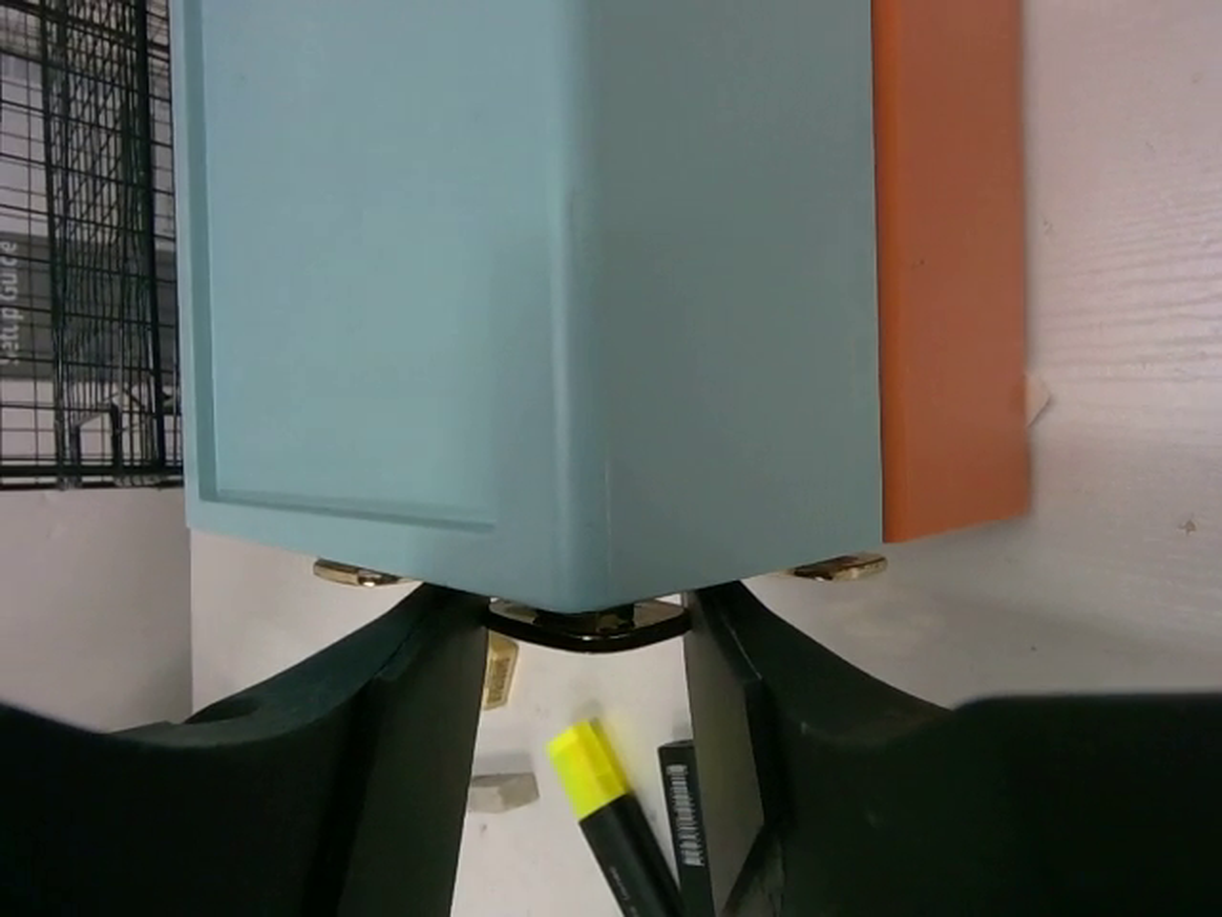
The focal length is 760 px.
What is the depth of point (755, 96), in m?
0.108
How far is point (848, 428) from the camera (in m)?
0.126
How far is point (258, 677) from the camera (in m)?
0.624
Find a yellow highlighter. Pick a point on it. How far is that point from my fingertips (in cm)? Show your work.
Where the fingertips would meet: pixel (588, 562), depth ≈ 14.9 cm
Yellow highlighter: pixel (613, 822), depth ≈ 28.3 cm
Ahead = object depth − fingertip depth = 28.3 − 14.9 = 13.4 cm
Right of the fingertips ≈ 0.5 cm
Down from the fingertips ≈ 11.6 cm
Straight-line distance = √(ahead² + right² + down²) = √(13.4² + 0.5² + 11.6²) = 17.7 cm
